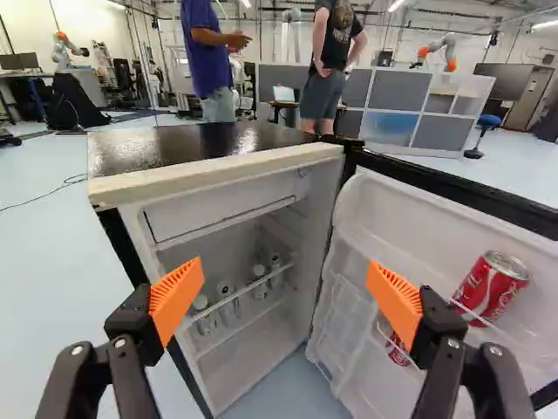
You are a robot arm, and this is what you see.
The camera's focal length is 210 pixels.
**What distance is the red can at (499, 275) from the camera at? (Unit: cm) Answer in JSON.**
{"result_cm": 25.5}

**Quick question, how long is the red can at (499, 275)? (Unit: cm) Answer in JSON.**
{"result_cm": 9.1}

